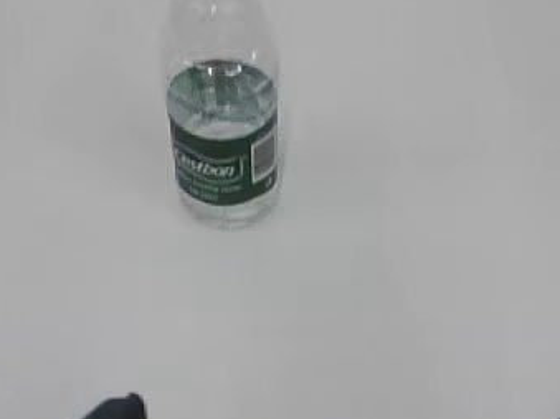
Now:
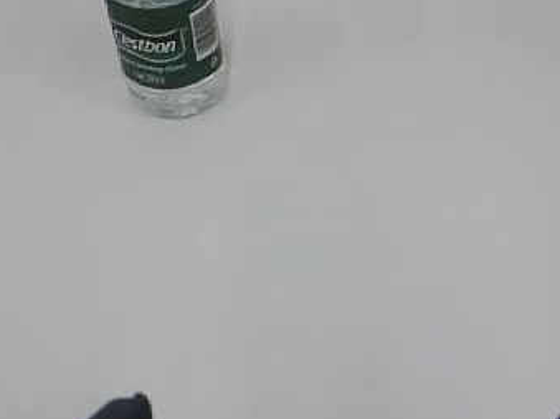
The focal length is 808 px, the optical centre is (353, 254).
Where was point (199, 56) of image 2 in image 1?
[254, 180]
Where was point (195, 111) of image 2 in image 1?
[245, 223]
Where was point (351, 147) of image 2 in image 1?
[394, 278]
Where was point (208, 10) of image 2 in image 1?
[270, 140]
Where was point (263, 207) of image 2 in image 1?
[303, 336]
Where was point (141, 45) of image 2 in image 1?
[200, 167]
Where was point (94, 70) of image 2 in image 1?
[148, 168]
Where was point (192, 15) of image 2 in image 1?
[254, 146]
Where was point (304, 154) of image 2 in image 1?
[348, 281]
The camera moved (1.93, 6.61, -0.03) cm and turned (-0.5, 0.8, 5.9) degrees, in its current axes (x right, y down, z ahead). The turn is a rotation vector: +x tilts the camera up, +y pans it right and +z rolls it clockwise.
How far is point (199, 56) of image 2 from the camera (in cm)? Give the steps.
In image 1: (254, 180)
Lens distortion: small
Without the rotation = (254, 180) rotated by (0.5, -0.8, -5.9) degrees = (235, 184)
Parallax in y = 184 - 56 = 128 px
Pixels from centre = 184 - 254 = -70 px
Depth = (focal length · move down - pixels from centre · move ahead) / parallax = (808 · 6.61 - (-70) · (-0.03)) / 128 = (5340.88 - 2.1) / 128 = 5338.78 / 128 = 41.7 cm
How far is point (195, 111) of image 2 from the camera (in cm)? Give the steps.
In image 1: (245, 223)
Lens distortion: small
Without the rotation = (245, 223) rotated by (0.5, -0.8, -5.9) degrees = (230, 228)
Parallax in y = 228 - 111 = 117 px
Pixels from centre = 228 - 254 = -26 px
Depth = (focal length · move down - pixels from centre · move ahead) / parallax = (808 · 6.61 - (-26) · (-0.03)) / 117 = (5340.88 - 0.78) / 117 = 5340.1 / 117 = 45.6 cm
